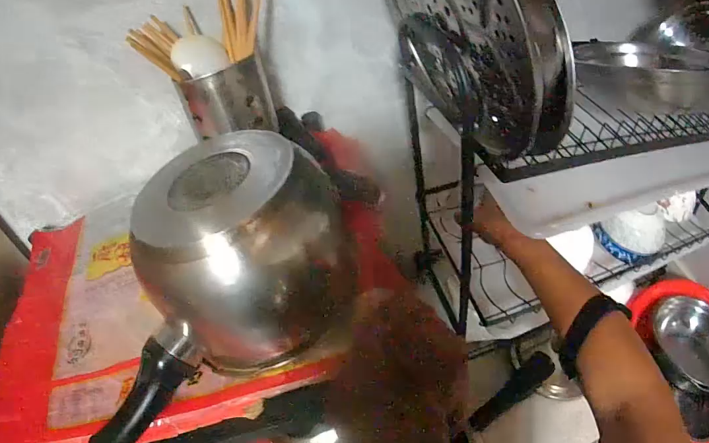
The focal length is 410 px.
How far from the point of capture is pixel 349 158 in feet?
1.96

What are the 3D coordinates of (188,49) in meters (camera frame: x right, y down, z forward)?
(-0.192, -0.210, 0.421)

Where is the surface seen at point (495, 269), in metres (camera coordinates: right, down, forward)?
(0.195, 0.062, 0.535)

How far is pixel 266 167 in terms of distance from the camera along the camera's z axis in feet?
0.94

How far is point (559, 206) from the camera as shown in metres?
0.35

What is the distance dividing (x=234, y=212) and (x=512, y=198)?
0.24 m

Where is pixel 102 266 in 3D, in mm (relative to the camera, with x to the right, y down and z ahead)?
(-314, 43, 433)

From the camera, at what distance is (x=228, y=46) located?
0.42 metres

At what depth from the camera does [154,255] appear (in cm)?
26.6

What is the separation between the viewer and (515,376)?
63.1cm

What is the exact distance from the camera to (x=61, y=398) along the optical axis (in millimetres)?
301

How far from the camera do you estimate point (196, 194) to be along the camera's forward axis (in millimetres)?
280

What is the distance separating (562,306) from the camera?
1.124ft
